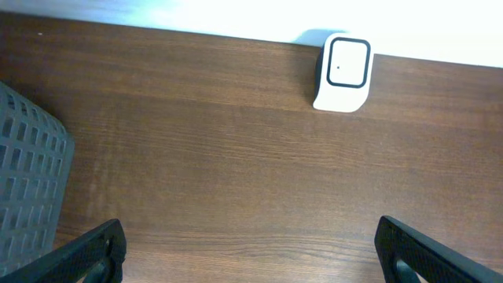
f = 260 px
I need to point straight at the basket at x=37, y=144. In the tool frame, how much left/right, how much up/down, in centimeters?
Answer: The gripper should go 29.9cm to the left and 8.4cm down.
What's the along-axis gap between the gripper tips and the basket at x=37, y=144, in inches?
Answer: 9.5in ahead.
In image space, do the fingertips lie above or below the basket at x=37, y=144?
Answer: In the picture, the fingertips are below the basket at x=37, y=144.
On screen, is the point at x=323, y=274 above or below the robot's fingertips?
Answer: In the picture, the point at x=323, y=274 is below the robot's fingertips.
